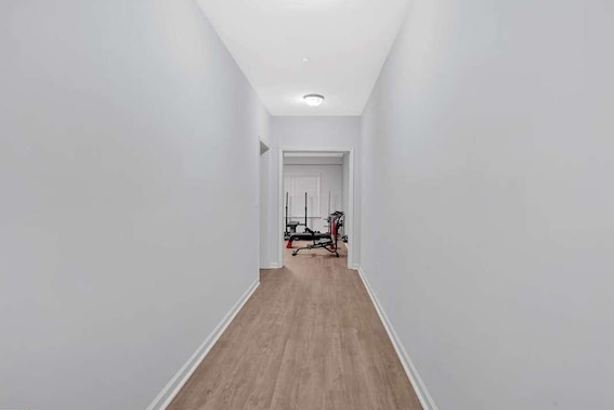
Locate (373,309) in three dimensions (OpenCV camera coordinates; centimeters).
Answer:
(75, 118, 361)

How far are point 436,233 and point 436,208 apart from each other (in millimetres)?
138

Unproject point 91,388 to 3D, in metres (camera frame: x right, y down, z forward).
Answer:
(-0.87, 0.74, 1.35)

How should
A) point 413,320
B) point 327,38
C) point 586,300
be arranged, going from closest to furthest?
1. point 586,300
2. point 413,320
3. point 327,38

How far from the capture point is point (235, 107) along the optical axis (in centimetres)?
343

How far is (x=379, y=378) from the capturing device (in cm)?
223

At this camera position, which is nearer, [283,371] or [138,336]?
[138,336]

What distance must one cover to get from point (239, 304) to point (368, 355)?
1632 mm

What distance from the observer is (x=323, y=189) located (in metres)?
9.80

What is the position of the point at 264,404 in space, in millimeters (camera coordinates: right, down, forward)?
(-251, 1198, 1963)

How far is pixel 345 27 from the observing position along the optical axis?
2.64 meters

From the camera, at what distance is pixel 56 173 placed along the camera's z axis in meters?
1.18

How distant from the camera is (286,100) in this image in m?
4.65

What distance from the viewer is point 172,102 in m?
2.04

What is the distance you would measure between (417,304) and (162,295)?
62.9 inches

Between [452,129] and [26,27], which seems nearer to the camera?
[26,27]

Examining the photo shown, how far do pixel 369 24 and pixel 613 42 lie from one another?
221cm

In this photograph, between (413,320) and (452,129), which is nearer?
(452,129)

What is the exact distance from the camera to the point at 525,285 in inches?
38.2

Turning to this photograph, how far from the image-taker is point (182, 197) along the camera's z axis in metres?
2.19

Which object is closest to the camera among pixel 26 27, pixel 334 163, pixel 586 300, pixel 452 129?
pixel 586 300

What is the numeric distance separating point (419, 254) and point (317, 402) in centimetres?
111

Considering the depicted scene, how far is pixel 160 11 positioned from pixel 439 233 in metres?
2.00
